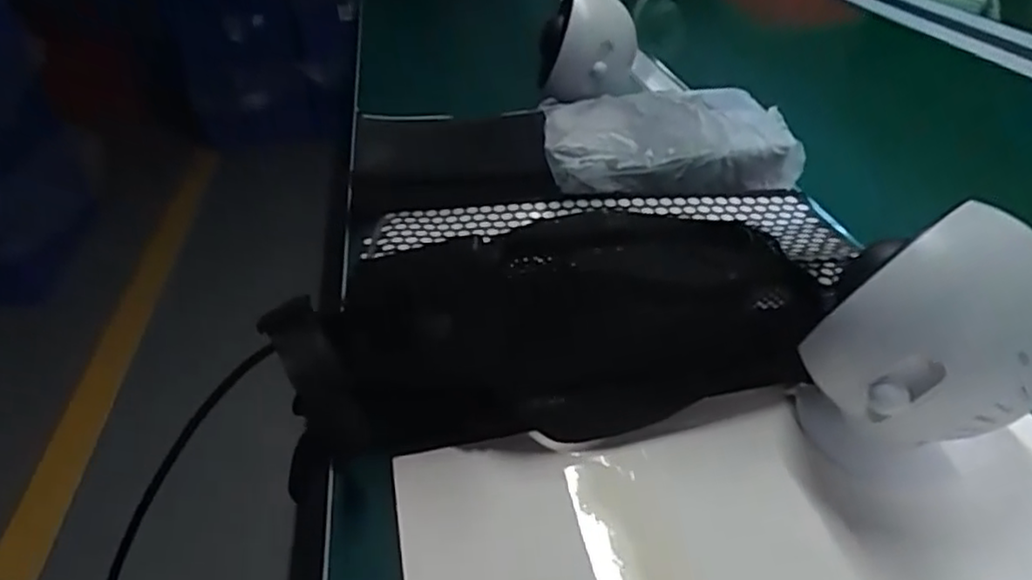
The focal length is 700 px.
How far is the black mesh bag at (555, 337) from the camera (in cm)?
38.9
